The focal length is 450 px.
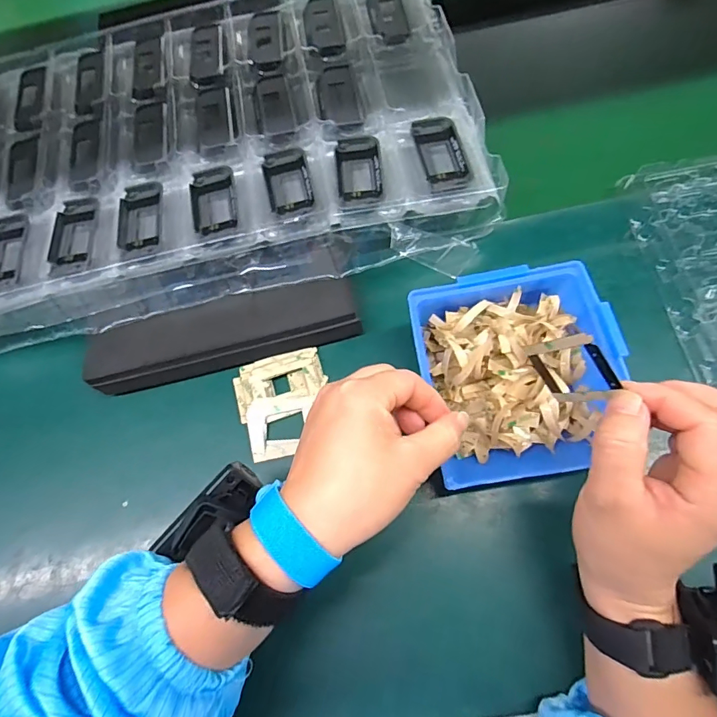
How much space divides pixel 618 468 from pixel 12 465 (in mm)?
469

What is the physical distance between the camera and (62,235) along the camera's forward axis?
37.4 cm

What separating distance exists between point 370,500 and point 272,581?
0.06 metres

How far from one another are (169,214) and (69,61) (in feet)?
0.78

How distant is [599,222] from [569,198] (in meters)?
0.09

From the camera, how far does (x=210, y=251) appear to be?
0.35m

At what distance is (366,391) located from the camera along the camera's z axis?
9.11 inches

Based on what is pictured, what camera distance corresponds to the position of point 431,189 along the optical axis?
1.170 ft

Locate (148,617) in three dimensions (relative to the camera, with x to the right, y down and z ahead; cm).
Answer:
(-9.7, 11.9, 20.6)

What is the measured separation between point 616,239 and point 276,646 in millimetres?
411

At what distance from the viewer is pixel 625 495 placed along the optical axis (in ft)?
0.68

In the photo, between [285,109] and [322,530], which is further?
[285,109]

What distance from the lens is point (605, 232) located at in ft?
1.25

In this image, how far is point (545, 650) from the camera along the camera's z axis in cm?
28.4

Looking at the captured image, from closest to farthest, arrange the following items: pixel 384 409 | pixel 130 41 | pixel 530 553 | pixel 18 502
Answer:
pixel 384 409
pixel 530 553
pixel 18 502
pixel 130 41

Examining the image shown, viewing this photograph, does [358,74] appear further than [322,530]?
Yes

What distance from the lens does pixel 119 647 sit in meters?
0.19

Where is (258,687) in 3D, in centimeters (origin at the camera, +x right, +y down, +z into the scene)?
(-6.7, 21.9, 29.8)

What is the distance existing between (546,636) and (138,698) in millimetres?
237

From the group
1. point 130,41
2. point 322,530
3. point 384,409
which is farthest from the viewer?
point 130,41

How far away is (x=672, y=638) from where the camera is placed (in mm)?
218

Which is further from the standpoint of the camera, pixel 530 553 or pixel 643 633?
pixel 530 553

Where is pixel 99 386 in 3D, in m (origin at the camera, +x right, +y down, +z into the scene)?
(-0.206, 0.022, 0.355)
